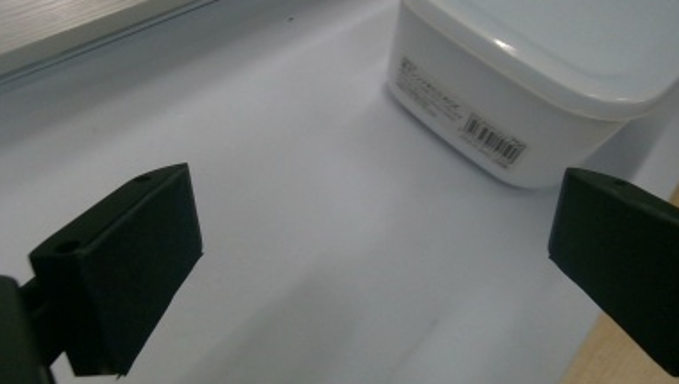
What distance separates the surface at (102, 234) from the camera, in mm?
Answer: 67 mm
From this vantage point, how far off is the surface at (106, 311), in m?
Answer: 0.067 m
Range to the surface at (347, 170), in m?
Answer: 0.180 m
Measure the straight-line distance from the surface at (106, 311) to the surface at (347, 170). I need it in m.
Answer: 0.125 m
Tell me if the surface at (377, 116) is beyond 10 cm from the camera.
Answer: yes
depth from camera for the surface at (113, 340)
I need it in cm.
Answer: 6.8 cm
